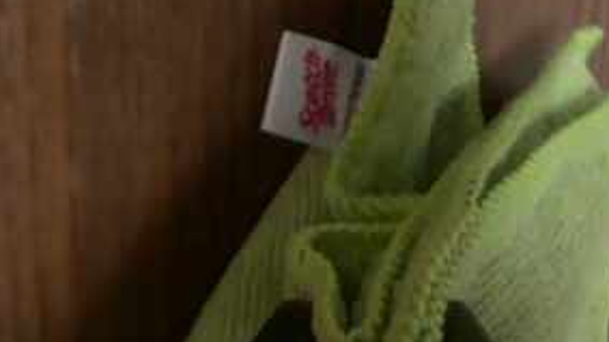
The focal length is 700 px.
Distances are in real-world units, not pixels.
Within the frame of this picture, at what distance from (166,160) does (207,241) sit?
0.020 metres

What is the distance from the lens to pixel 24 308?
0.129 meters

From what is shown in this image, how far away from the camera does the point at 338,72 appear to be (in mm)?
151

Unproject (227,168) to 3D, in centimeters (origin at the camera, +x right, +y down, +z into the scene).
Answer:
(-1.5, -0.1, 14.4)

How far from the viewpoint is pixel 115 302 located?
13.8cm

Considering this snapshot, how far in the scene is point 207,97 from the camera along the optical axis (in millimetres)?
137

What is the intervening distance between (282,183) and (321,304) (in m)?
0.066

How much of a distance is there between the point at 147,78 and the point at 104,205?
0.024 metres

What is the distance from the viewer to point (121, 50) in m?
0.125

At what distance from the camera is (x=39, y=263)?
128 mm

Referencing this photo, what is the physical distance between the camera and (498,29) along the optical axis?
7.07 inches

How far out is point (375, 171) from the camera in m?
0.119

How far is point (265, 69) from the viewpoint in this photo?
0.468 ft

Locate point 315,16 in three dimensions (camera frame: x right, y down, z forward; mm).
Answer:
(2, -33, 146)

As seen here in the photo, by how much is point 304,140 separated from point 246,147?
13 millimetres

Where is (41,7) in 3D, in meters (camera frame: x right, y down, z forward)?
(-0.043, -0.027, 0.116)

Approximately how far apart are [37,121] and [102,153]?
0.013 metres
